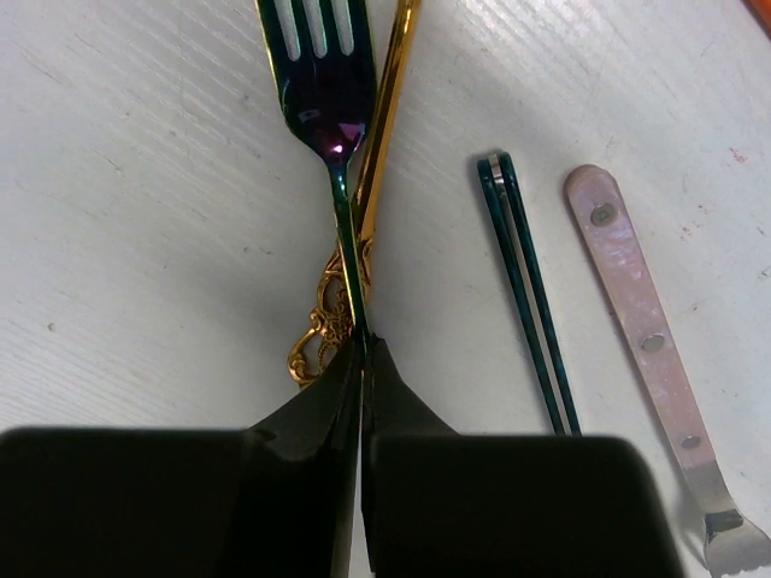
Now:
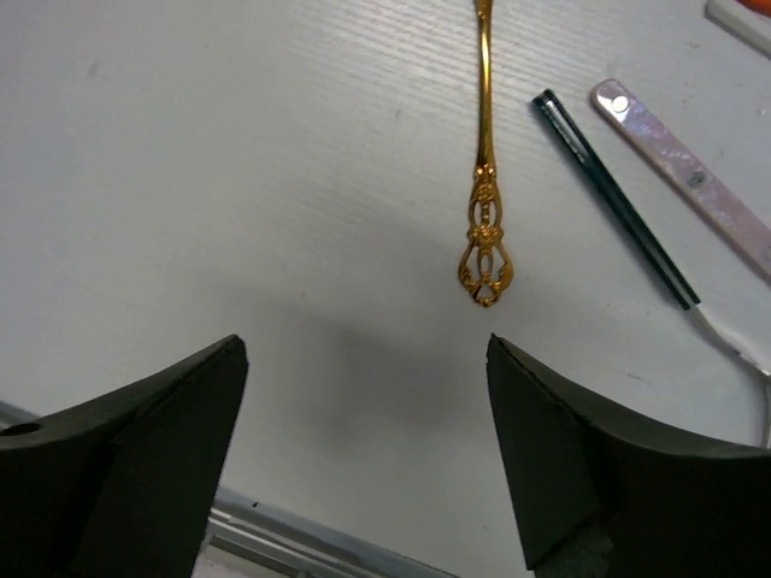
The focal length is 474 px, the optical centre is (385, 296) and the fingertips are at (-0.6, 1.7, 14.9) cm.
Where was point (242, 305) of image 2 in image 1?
out of view
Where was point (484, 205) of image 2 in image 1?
[343, 286]
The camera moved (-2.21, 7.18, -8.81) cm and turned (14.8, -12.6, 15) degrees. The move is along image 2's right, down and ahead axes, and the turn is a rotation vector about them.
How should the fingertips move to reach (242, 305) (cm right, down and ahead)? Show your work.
In image 1: out of view, so can't triangulate
Depth by eye: about 24.6 cm
Right of the camera = (x - centre x) * depth / focal length = (242 - 385) * 24.6 / 474 = -7.4 cm
Down from the camera = (y - centre y) * depth / focal length = (305 - 296) * 24.6 / 474 = 0.5 cm
Offset = (right, down, depth) - fingertips = (-7.4, 0.5, 24.6) - (-0.6, 1.7, 14.9) = (-6.8, -1.2, 9.7) cm
Would the fingertips close on that exact spot? no
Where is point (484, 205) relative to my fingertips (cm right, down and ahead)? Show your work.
In image 1: (343, 286)
Lens distortion: small
With the camera's turn undone = (343, 286) rotated by (-14.8, 12.6, -15) degrees = (463, 408)
Disparity in y = 408 - 205 = 203 px
Pixels from centre = 408 - 296 = 112 px
Depth = (focal length * move down - pixels from centre * move ahead) / disparity = (474 * 7.18 - 112 * (-8.81)) / 203 = (3403.32 - (-986.72)) / 203 = 4390.04 / 203 = 21.6 cm
Right of the camera = (x - centre x) * depth / focal length = (484 - 385) * 21.6 / 474 = 4.5 cm
Down from the camera = (y - centre y) * depth / focal length = (205 - 296) * 21.6 / 474 = -4.1 cm
Offset = (right, down, depth) - fingertips = (4.5, -4.1, 21.6) - (-0.6, 1.7, 14.9) = (5.1, -5.8, 6.7) cm
Would the fingertips close on that exact spot? no
